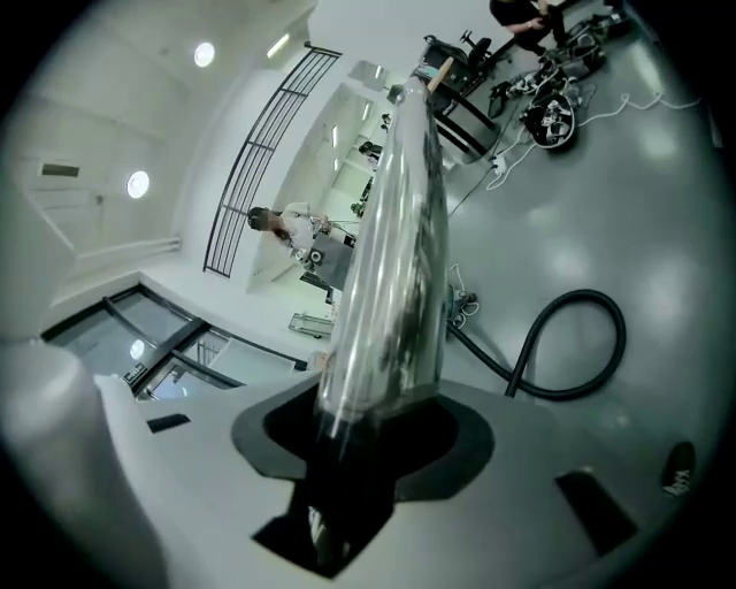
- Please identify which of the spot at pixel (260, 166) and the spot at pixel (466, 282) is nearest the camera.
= spot at pixel (466, 282)
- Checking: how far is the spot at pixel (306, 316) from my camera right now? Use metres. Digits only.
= 3.89
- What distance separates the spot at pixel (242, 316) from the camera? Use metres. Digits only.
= 2.93
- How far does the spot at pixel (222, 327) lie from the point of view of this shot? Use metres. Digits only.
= 2.67
